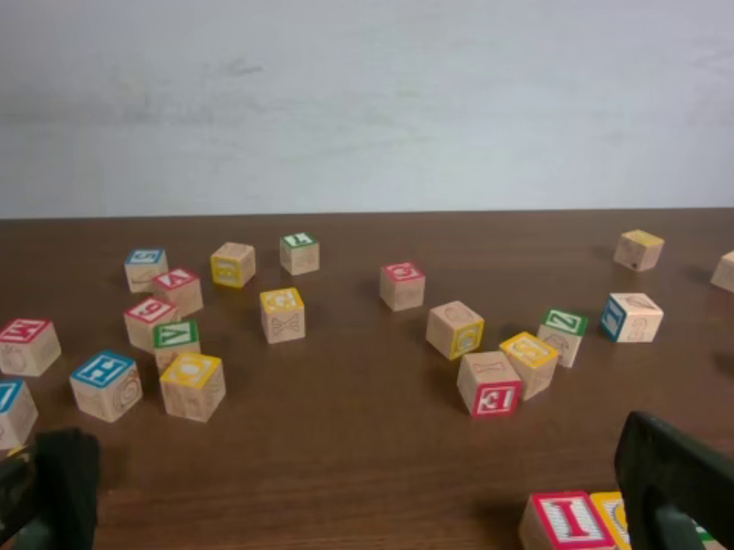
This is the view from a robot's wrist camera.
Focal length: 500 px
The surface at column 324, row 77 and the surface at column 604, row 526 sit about 48.3 centimeters from each other.
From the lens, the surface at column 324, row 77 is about 54.5 centimeters away.
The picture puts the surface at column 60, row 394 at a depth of 33.3 centimeters.
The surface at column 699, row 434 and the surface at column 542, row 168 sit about 38.6 centimeters from each other.
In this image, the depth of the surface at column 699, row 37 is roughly 58.5 centimeters.
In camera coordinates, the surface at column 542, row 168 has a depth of 63.9 centimeters.
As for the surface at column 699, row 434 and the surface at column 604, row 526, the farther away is the surface at column 699, row 434.
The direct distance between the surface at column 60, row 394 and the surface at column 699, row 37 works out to 73.8 centimeters.
